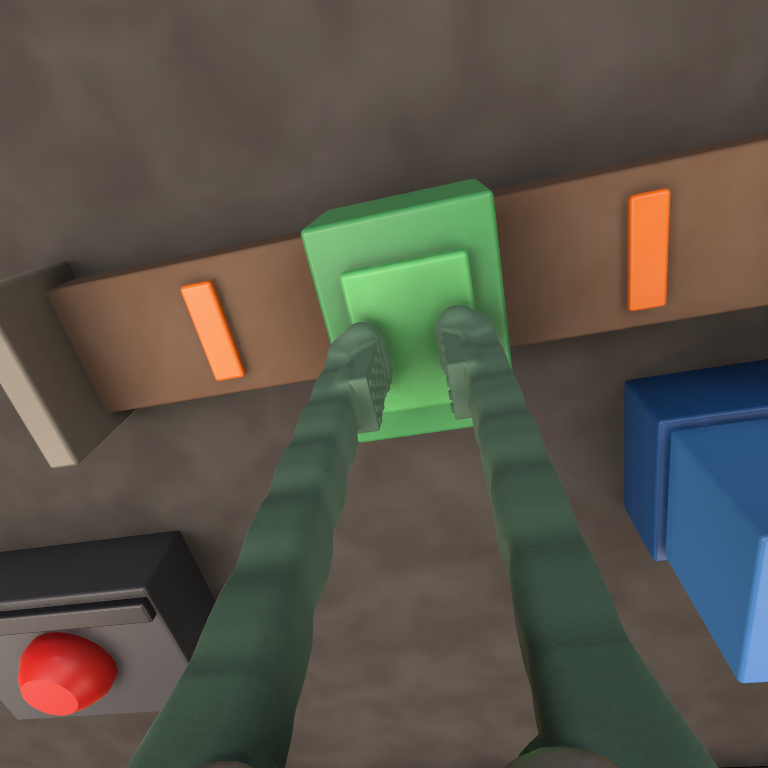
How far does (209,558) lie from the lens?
13.83 inches

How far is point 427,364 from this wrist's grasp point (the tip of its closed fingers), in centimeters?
1.0

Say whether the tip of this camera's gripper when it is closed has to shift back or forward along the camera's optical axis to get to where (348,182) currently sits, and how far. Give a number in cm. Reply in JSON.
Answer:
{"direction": "forward", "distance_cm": 6.1}

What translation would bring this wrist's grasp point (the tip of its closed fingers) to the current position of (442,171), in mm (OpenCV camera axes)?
(17, -87, 56)

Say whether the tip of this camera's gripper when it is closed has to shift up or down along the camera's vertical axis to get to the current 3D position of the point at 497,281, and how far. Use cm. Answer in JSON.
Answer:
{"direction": "up", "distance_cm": 2.4}

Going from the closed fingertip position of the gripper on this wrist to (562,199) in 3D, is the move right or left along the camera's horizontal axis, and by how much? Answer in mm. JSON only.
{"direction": "right", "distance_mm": 64}

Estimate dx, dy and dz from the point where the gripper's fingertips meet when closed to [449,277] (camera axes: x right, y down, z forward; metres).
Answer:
(0.012, -0.024, -0.007)

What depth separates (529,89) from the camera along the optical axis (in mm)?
212

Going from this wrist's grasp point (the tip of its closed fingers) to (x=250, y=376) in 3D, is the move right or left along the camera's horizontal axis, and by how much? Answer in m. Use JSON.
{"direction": "left", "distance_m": 0.079}

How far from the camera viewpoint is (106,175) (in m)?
0.240

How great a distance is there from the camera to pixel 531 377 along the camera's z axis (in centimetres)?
27.2

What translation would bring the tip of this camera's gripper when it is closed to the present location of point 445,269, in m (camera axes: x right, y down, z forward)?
(0.010, -0.026, -0.008)

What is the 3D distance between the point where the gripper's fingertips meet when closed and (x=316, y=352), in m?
0.085

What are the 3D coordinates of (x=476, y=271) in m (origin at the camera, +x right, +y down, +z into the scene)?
(0.032, -0.039, 0.171)

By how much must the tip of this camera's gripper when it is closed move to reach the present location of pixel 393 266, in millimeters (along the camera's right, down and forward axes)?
(-7, -28, -7)

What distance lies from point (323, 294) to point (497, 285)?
6.2cm

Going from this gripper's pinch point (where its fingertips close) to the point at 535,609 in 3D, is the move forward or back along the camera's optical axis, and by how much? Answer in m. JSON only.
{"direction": "back", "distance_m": 0.108}

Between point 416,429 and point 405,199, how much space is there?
0.089 m

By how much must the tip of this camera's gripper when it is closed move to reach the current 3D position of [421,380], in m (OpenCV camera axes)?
(0.004, 0.010, 0.010)

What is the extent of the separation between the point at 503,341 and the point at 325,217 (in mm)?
82
